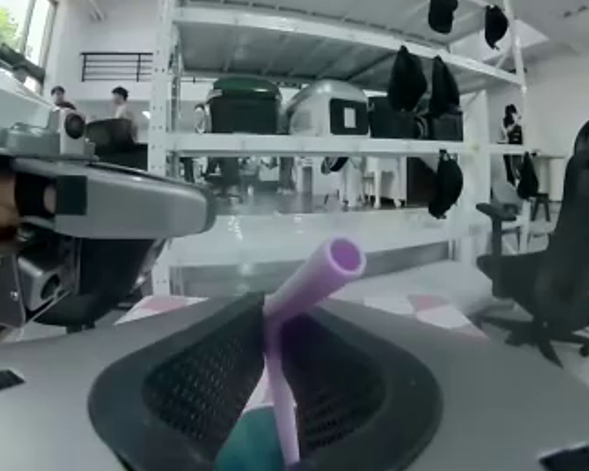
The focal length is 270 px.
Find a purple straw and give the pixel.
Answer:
(320, 272)

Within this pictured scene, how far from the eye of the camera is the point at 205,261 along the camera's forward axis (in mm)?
897

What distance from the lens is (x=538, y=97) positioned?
3.210 m

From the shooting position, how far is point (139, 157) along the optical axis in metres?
1.188

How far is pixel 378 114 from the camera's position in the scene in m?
1.122

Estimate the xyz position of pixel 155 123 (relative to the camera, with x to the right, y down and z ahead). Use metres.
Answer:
(-0.434, -0.328, 0.747)

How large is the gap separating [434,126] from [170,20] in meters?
1.219

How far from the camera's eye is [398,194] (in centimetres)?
385.2

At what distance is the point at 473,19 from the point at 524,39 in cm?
281.3

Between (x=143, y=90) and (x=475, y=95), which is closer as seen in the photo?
(x=475, y=95)

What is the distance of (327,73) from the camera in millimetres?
1294

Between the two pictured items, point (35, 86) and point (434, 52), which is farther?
point (35, 86)

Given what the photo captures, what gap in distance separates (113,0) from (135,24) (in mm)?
782

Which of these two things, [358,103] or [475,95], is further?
[475,95]

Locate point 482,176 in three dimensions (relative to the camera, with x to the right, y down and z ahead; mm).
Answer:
(1311, -343, 1694)

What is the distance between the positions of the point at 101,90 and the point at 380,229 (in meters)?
6.726

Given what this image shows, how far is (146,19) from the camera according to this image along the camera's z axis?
4.576 m

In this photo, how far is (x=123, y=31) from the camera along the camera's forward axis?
14.934 ft
